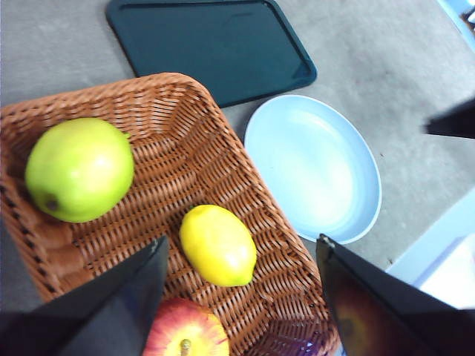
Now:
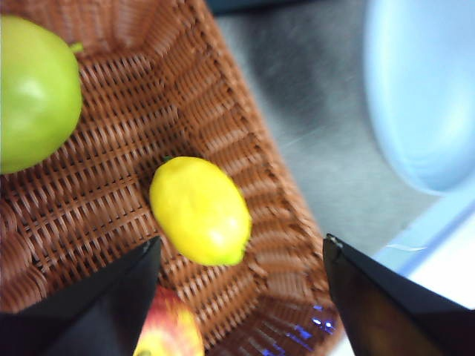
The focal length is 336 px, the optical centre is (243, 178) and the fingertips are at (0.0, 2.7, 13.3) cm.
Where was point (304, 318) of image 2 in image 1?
[306, 332]
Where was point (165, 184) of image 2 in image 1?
[192, 224]
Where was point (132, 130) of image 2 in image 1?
[164, 192]
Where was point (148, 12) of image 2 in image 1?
[174, 108]
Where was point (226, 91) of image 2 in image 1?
[232, 156]
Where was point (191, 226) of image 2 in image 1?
[213, 253]
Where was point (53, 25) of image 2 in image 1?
[111, 122]
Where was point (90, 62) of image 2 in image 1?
[133, 145]
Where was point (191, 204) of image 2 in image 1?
[211, 237]
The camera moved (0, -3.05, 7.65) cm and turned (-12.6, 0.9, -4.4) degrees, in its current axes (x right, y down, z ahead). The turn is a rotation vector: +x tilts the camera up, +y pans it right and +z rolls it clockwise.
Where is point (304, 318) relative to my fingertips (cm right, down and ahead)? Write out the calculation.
In image 1: (306, 332)
Lens distortion: small
Without the rotation = (306, 332) rotated by (12.6, -0.9, 4.4) degrees = (288, 253)
Disparity in y = 253 - 318 = -65 px
Pixels from centre = 253 - 178 = 75 px
Depth = (focal length * move down - pixels from centre * move ahead) / disparity = (336 * (-3.05) - 75 * 7.65) / (-65) = (-1024.8 - 573.75) / (-65) = -1598.55 / (-65) = 24.6 cm
Right of the camera = (x - centre x) * depth / focal length = (304 - 243) * 24.6 / 336 = 4.5 cm
Down from the camera = (y - centre y) * depth / focal length = (318 - 178) * 24.6 / 336 = 10.2 cm
Offset = (right, down, depth) - fingertips = (4.5, 10.2, 24.6) - (0.0, 2.7, 13.3) = (4.5, 7.5, 11.3) cm
Between the fingers? no
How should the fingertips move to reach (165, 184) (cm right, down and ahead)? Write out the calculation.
In image 1: (192, 224)
Lens distortion: small
Without the rotation = (192, 224) rotated by (12.6, -0.9, 4.4) degrees = (186, 146)
Disparity in y = 146 - 184 = -38 px
Pixels from centre = 146 - 178 = -32 px
Depth = (focal length * move down - pixels from centre * move ahead) / disparity = (336 * (-3.05) - (-32) * 7.65) / (-38) = (-1024.8 - (-244.8)) / (-38) = -780 / (-38) = 20.5 cm
Right of the camera = (x - centre x) * depth / focal length = (165 - 243) * 20.5 / 336 = -4.8 cm
Down from the camera = (y - centre y) * depth / focal length = (184 - 178) * 20.5 / 336 = 0.4 cm
Offset = (right, down, depth) - fingertips = (-4.8, 0.4, 20.5) - (0.0, 2.7, 13.3) = (-4.8, -2.3, 7.2) cm
Between the fingers? no
